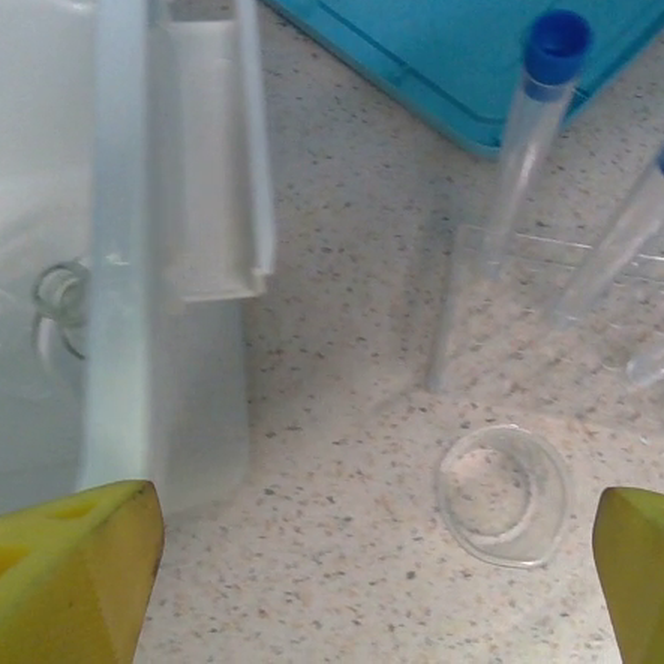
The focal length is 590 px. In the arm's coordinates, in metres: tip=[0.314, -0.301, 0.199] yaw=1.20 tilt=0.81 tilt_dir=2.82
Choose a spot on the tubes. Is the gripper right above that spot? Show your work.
Tubes: at (660, 200)
Spot straight below the gripper: (397, 510)
Error right in the image: about 0.072 m
Error up in the image: about 0.079 m
Image right, in the arm's axes = (cos(yaw), sin(yaw)) = (cos(1.20), sin(1.20)) = (0.362, 0.932)
Image up, in the arm's axes = (-sin(yaw), cos(yaw)) = (-0.932, 0.362)
Move = error right * image right + error up * image up = 0.072 * (0.362, 0.932) + 0.079 * (-0.932, 0.362) = (-0.048, 0.096) m
Goal = tip + move = (0.314, -0.301) + (-0.048, 0.096) = (0.266, -0.205) m
Distance to move = sqrt((-0.048)^2 + 0.096^2) = 0.107 m
Lined up (within 0.02 m)? 0.107 >= 0.02, so no
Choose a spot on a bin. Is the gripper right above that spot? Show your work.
Bin: at (120, 245)
Spot straight below the gripper: (397, 510)
Error right in the image: about -0.056 m
Error up in the image: about 0.055 m
Image right, in the arm's axes = (cos(yaw), sin(yaw)) = (cos(1.20), sin(1.20)) = (0.362, 0.932)
Image up, in the arm's axes = (-sin(yaw), cos(yaw)) = (-0.932, 0.362)
Move = error right * image right + error up * image up = -0.056 * (0.362, 0.932) + 0.055 * (-0.932, 0.362) = (-0.072, -0.032) m
Goal = tip + move = (0.314, -0.301) + (-0.072, -0.032) = (0.242, -0.333) m
Distance to move = sqrt((-0.072)^2 + (-0.032)^2) = 0.079 m
Lined up (within 0.02 m)? 0.079 >= 0.02, so no
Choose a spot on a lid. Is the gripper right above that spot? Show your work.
Lid: at (457, 20)
Spot straight below the gripper: (397, 510)
Error right in the image: about 0.038 m
Error up in the image: about 0.269 m
Image right, in the arm's axes = (cos(yaw), sin(yaw)) = (cos(1.20), sin(1.20)) = (0.362, 0.932)
Image up, in the arm's axes = (-sin(yaw), cos(yaw)) = (-0.932, 0.362)
Move = error right * image right + error up * image up = 0.038 * (0.362, 0.932) + 0.269 * (-0.932, 0.362) = (-0.237, 0.133) m
Goal = tip + move = (0.314, -0.301) + (-0.237, 0.133) = (0.077, -0.168) m
Distance to move = sqrt((-0.237)^2 + 0.133^2) = 0.272 m
Lined up (within 0.02 m)? 0.272 >= 0.02, so no
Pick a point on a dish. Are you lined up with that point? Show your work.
Dish: at (499, 493)
Spot straight below the gripper: (397, 510)
Error right in the image: about 0.046 m
Error up in the image: about 0.007 m
Image right, in the arm's axes = (cos(yaw), sin(yaw)) = (cos(1.20), sin(1.20)) = (0.362, 0.932)
Image up, in the arm's axes = (-sin(yaw), cos(yaw)) = (-0.932, 0.362)
Move = error right * image right + error up * image up = 0.046 * (0.362, 0.932) + 0.007 * (-0.932, 0.362) = (0.010, 0.045) m
Goal = tip + move = (0.314, -0.301) + (0.010, 0.045) = (0.324, -0.256) m
Distance to move = sqrt(0.010^2 + 0.045^2) = 0.046 m
Lined up (within 0.02 m)? 0.046 >= 0.02, so no
